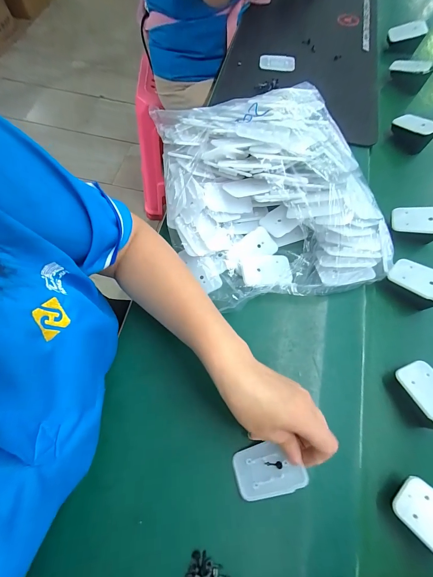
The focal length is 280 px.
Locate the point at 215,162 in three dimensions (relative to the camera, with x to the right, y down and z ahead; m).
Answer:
(-0.002, -0.170, 0.372)

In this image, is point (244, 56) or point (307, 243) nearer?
point (307, 243)

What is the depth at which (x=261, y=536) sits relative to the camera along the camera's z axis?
272mm

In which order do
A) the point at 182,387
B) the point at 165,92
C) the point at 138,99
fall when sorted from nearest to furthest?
the point at 182,387 < the point at 165,92 < the point at 138,99

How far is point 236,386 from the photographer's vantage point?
0.24 m

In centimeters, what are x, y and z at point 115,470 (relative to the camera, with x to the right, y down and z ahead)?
(-10.4, 18.7, 28.3)

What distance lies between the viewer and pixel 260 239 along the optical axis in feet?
1.25

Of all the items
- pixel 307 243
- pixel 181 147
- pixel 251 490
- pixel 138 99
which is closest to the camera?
pixel 251 490

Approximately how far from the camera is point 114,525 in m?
0.26

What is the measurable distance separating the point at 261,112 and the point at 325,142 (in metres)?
0.10

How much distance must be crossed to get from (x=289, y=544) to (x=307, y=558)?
19 millimetres

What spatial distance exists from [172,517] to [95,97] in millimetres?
1960

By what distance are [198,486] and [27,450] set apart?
182 mm

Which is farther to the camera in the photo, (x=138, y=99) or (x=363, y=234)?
(x=138, y=99)

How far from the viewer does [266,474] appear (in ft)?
0.89

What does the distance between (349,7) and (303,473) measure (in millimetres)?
930

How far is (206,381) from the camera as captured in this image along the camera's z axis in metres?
0.32

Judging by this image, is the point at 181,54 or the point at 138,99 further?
the point at 138,99

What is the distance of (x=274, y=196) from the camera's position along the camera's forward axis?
1.190ft

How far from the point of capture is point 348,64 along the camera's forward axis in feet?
1.86

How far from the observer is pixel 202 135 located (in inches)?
15.72

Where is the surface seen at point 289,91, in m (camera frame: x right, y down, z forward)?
(0.106, -0.283, 0.397)

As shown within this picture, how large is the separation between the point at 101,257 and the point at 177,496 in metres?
0.25
